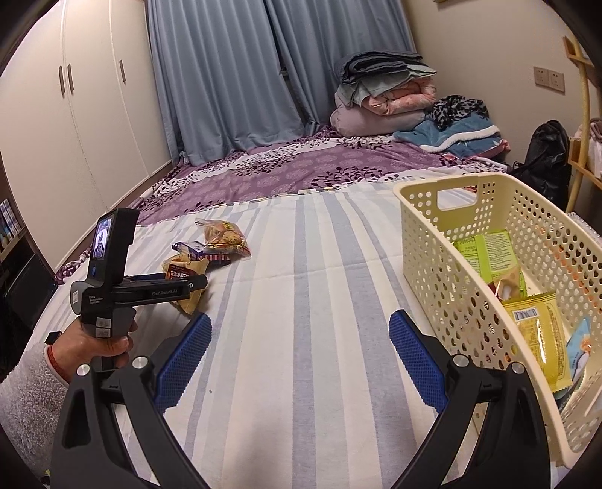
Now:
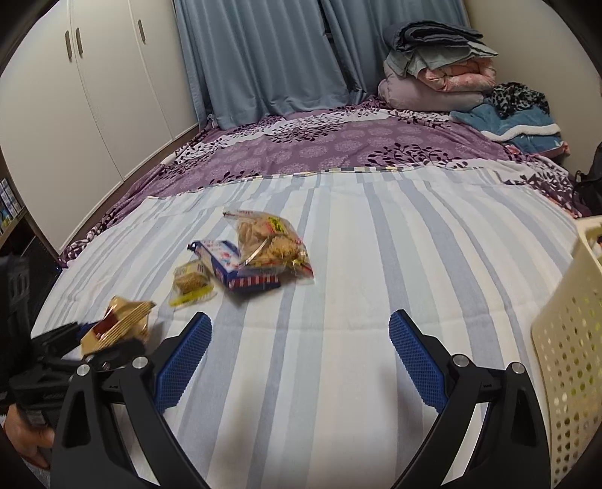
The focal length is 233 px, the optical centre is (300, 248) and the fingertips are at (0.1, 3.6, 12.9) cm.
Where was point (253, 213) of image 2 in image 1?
[214, 221]
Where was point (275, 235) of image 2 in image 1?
[226, 230]
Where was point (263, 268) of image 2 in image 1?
[218, 249]
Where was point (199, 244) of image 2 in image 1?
[180, 243]
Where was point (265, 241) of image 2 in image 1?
[219, 233]
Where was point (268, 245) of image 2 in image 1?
[221, 236]
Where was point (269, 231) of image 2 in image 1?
[222, 229]
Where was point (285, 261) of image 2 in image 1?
[232, 245]
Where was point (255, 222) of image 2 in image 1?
[214, 225]
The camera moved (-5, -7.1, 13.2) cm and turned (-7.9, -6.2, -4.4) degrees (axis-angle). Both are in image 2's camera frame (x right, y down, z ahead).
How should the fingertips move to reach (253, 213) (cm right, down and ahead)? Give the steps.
Match in image 1: (214, 221)
Lens distortion: too large to triangulate
Depth by eye: about 25.2 cm
Right of the camera: about -5.3 cm
Down from the camera: about -3.8 cm
Offset = (right, down, depth) - fingertips = (-5.3, -3.8, 25.2) - (0.1, 3.6, 12.9) = (-5.4, -7.4, 12.3) cm
Between the fingers? no
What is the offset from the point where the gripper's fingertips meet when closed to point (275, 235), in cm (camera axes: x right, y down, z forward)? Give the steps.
Match in image 1: (226, 230)
Lens distortion: small
Corrected for the turn = (226, 230) rotated by (7.9, 6.2, 4.4) degrees = (254, 193)
Parallax in y = 193 - 235 = -42 px
Pixels from centre = 193 - 248 = -55 px
Depth = (focal length * move down - pixels from centre * move ahead) / parallax = (233 * (-7.1) - (-55) * 13.2) / (-42) = (-1654.3 - (-726)) / (-42) = -928.3 / (-42) = 22.1 cm
Right of the camera = (x - centre x) * depth / focal length = (275 - 300) * 22.1 / 233 = -2.4 cm
Down from the camera = (y - centre y) * depth / focal length = (235 - 248) * 22.1 / 233 = -1.2 cm
Offset = (right, down, depth) - fingertips = (-2.4, -1.2, 22.1) - (0.1, 3.6, 12.9) = (-2.5, -4.8, 9.2) cm
Between the fingers? no
